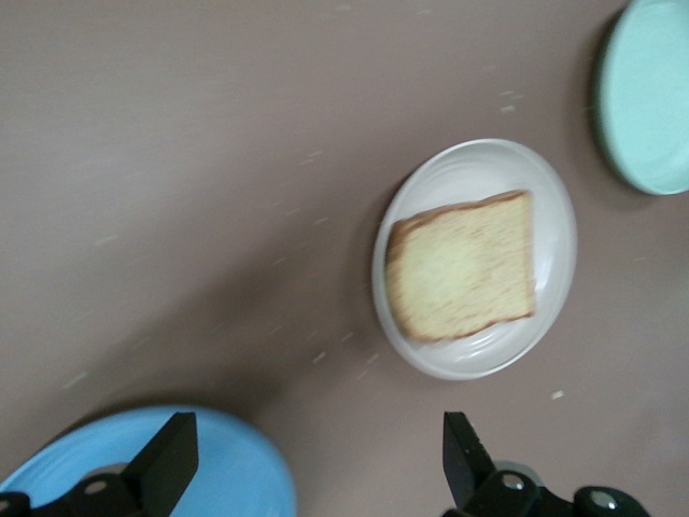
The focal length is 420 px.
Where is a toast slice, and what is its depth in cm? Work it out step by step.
Position in the image: (460, 261)
Edge pixels: (450, 206), (478, 331)
Size in the image = √((478 - 450)² + (331 - 206)²) = 128 px
Real size ≈ 11.1 cm
Distance from the camera = focal length · real size / size in the image = 420 · 11.1 / 128 = 36.4 cm
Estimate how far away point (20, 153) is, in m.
0.245
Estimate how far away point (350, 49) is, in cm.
30.7
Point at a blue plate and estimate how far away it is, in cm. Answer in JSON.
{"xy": [242, 478], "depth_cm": 31.6}
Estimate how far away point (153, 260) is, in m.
0.279
